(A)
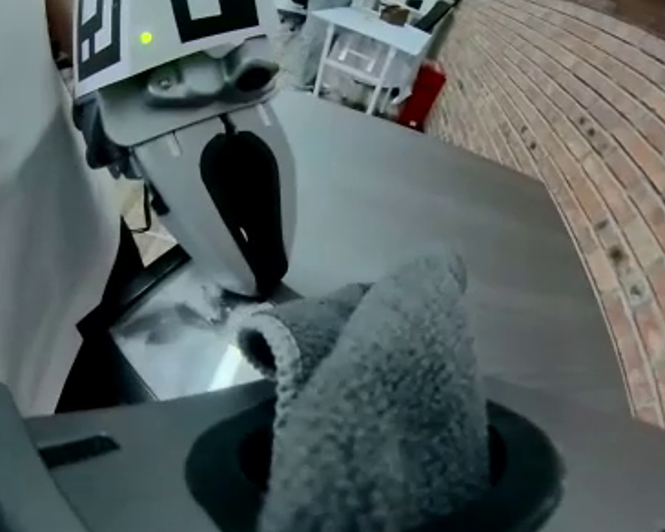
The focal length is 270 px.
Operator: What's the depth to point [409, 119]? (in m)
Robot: Point [409, 119] appears at a camera distance of 1.995 m.
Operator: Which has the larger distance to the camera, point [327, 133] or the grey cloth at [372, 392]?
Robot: Between point [327, 133] and the grey cloth at [372, 392], the greater distance from the camera belongs to point [327, 133].
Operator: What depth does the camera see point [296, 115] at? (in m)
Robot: From the lens, point [296, 115] is about 0.554 m away.
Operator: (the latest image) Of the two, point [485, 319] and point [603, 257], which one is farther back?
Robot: Between point [603, 257] and point [485, 319], the one that lies farther from the camera is point [603, 257].
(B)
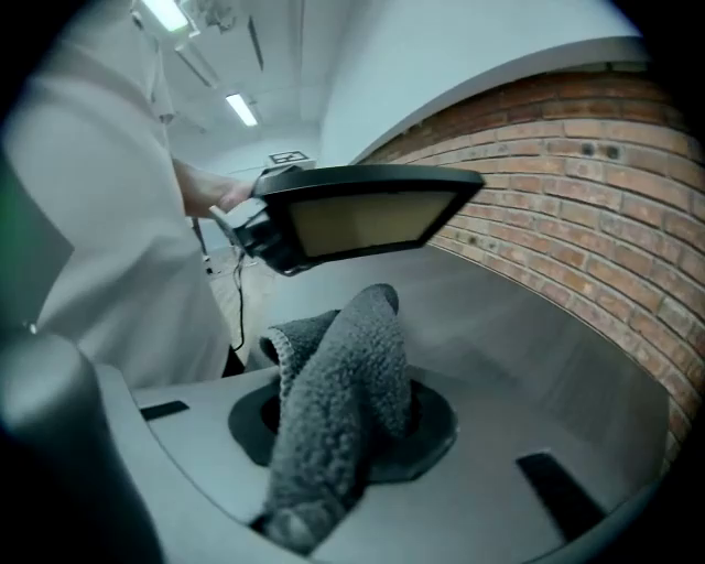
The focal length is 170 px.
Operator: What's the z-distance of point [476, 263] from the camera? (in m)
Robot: Measured from the camera, point [476, 263] is 0.603 m away.
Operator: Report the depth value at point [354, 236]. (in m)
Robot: From the viewpoint of this photo, point [354, 236] is 0.169 m away.
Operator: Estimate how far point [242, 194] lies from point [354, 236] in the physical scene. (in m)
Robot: From point [354, 236] to point [242, 194] it is 0.162 m.
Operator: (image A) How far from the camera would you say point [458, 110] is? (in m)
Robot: Point [458, 110] sits 1.373 m from the camera.
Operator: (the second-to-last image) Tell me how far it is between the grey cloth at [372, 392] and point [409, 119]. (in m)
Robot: In the real scene, the grey cloth at [372, 392] and point [409, 119] are separated by 2.363 m, point to point.
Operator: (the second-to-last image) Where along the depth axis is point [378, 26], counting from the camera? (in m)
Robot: The z-distance from the camera to point [378, 26] is 1.288 m.
